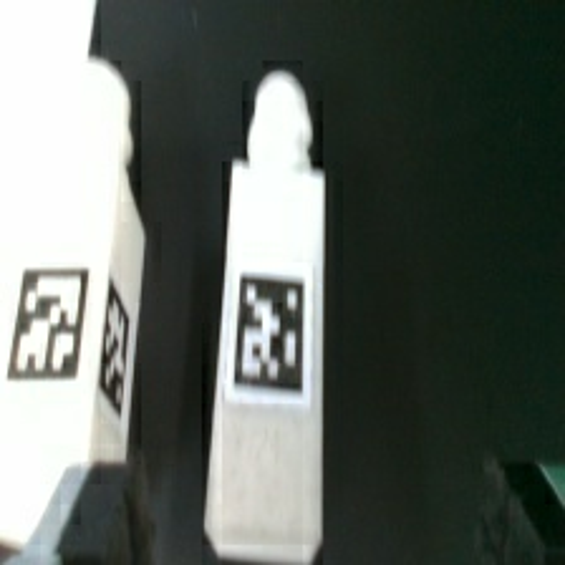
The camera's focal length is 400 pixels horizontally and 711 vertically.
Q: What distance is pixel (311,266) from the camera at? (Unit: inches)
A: about 4.2 inches
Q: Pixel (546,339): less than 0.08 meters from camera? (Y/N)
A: N
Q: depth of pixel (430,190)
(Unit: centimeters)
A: about 15.9 centimeters
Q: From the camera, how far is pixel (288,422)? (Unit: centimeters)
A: about 9.7 centimeters
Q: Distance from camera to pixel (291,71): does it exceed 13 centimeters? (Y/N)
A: Y
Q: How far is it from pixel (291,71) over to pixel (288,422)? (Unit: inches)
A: about 3.8 inches
